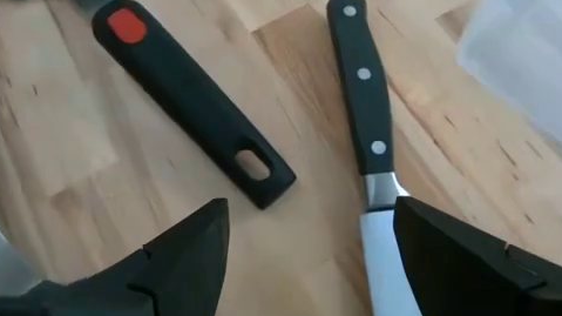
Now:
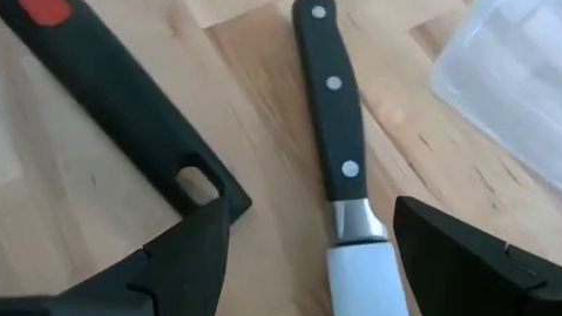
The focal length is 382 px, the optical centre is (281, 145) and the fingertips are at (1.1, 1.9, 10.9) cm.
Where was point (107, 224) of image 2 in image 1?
[183, 197]
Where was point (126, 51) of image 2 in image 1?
[190, 58]
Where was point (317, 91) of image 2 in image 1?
[349, 82]
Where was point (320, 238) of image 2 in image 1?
[355, 205]
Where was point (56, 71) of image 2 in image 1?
[139, 78]
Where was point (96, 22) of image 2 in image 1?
[166, 36]
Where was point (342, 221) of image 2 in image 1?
[372, 191]
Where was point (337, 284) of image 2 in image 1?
[369, 246]
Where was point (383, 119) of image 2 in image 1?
[410, 102]
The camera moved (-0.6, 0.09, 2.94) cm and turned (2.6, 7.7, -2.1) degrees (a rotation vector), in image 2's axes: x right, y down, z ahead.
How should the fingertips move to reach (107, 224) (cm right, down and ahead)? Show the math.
Match in image 1: (183, 197)
Lens distortion: small
Without the rotation = (183, 197) rotated by (-2.6, -7.7, 2.1) degrees = (123, 213)
Shift in x = 123 - 107 = 16 px
Pixels from centre = 123 - 281 = -158 px
Depth = (focal length × move right - pixels from centre × move ahead) / shift = (382 × (-0.6) - (-158) × 2.94) / 16 = (-229.2 - (-464.52)) / 16 = 235.32 / 16 = 14.7 cm
Right of the camera = (x - centre x) × depth / focal length = (107 - 281) × 14.7 / 382 = -6.7 cm
Down from the camera = (y - centre y) × depth / focal length = (224 - 145) × 14.7 / 382 = 3.0 cm
Offset = (right, down, depth) - fingertips = (-6.7, 3.0, 14.7) - (1.1, 1.9, 10.9) = (-7.8, 1.1, 3.8) cm
Would the fingertips close on that exact spot? no
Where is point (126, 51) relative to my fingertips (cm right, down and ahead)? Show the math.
Match in image 1: (190, 58)
Lens distortion: small
Without the rotation = (190, 58) rotated by (-2.6, -7.7, 2.1) degrees = (138, 69)
Shift in y = 69 - 51 = 18 px
Pixels from centre = 69 - 145 = -76 px
Depth = (focal length × move down - pixels from centre × move ahead) / shift = (382 × 0.09 - (-76) × 2.94) / 18 = (34.38 - (-223.44)) / 18 = 257.82 / 18 = 14.3 cm
Right of the camera = (x - centre x) × depth / focal length = (126 - 281) × 14.3 / 382 = -5.8 cm
Down from the camera = (y - centre y) × depth / focal length = (51 - 145) × 14.3 / 382 = -3.5 cm
Offset = (right, down, depth) - fingertips = (-5.8, -3.5, 14.3) - (1.1, 1.9, 10.9) = (-6.9, -5.4, 3.4) cm
Would the fingertips close on that exact spot? no
